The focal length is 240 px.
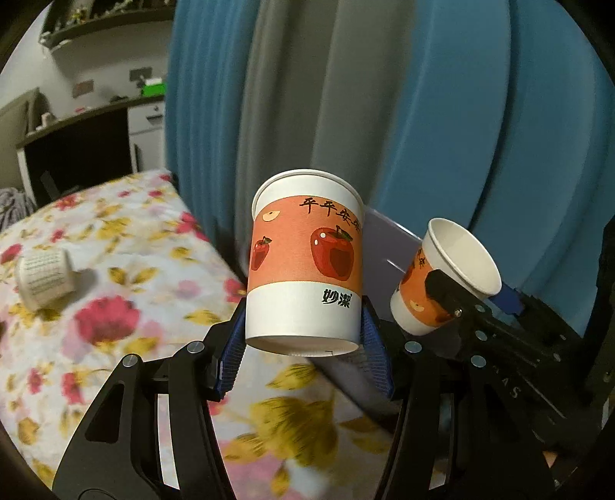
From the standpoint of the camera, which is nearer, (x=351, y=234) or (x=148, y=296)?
(x=351, y=234)

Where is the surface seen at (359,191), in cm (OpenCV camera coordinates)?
(8.6, -8.5, 35.7)

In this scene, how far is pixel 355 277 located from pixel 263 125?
1.078 feet

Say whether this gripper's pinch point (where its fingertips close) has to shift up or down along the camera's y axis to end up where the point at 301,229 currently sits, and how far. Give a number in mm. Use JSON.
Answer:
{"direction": "up", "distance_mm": 42}

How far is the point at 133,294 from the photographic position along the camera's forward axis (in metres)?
0.19

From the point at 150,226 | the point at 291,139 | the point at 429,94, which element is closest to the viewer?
the point at 429,94

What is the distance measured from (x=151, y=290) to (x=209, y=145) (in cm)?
48.4

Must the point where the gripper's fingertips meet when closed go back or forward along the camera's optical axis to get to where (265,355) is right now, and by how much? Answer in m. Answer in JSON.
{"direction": "forward", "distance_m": 0.049}

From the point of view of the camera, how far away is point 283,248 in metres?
0.10

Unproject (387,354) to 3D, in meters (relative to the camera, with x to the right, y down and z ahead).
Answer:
(0.029, 0.038, 0.073)

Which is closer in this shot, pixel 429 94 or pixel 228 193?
pixel 429 94

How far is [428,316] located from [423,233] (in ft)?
0.63

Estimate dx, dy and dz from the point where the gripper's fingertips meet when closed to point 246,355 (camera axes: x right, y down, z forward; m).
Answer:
(-0.049, 0.056, 0.045)

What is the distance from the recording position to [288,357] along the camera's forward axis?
181 mm

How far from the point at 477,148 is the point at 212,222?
649 millimetres

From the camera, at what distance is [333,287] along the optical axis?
91mm

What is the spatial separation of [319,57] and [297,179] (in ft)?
0.98

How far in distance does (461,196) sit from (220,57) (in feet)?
1.78

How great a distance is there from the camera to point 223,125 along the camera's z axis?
418mm

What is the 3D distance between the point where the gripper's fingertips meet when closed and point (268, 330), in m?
0.05

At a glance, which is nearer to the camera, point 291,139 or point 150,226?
point 150,226

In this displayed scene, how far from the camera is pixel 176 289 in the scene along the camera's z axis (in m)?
0.21

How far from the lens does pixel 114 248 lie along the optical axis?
0.23 meters

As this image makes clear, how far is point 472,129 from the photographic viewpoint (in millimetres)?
196

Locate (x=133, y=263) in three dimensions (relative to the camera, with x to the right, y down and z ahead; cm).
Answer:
(-20.4, 2.1, 22.5)

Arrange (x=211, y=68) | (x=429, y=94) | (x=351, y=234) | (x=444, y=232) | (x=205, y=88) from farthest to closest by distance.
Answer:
(x=205, y=88), (x=211, y=68), (x=429, y=94), (x=444, y=232), (x=351, y=234)

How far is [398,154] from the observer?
0.965ft
